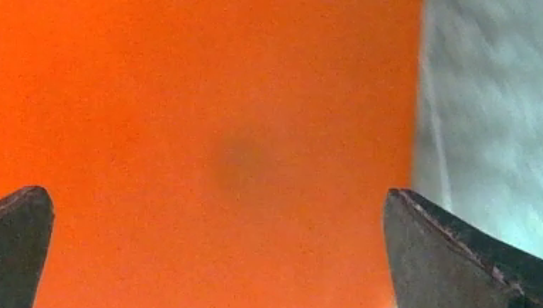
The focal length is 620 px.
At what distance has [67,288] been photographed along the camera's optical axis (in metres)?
0.164

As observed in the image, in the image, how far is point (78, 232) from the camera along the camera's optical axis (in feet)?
0.541

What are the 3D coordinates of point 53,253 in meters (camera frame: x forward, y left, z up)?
(0.159, 0.057, -0.026)

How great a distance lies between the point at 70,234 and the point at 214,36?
7.6 centimetres

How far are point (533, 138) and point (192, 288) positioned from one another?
126mm

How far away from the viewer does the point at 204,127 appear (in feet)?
0.640

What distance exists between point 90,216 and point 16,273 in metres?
0.042

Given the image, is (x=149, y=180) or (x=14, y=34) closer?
(x=14, y=34)

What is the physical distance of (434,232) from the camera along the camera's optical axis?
0.113m

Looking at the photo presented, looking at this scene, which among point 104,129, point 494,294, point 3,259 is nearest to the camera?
point 494,294

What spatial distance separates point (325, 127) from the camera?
230 millimetres

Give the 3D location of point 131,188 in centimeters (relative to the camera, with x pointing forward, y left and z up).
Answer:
(17.6, 4.1, -1.0)

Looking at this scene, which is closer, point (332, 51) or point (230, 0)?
point (230, 0)

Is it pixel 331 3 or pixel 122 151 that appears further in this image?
pixel 331 3

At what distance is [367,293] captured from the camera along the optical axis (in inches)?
10.02

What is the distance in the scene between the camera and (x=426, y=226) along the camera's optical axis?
4.61 inches

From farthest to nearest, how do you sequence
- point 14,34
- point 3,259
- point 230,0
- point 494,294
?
point 230,0 > point 14,34 > point 3,259 > point 494,294

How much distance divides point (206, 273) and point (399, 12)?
125 mm

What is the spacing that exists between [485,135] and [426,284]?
0.418ft

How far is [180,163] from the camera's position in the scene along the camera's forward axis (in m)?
0.189

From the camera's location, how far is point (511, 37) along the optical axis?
8.62 inches

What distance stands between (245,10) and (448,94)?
3.55 inches

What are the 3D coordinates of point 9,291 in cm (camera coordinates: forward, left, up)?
(12.3, 5.3, -2.8)
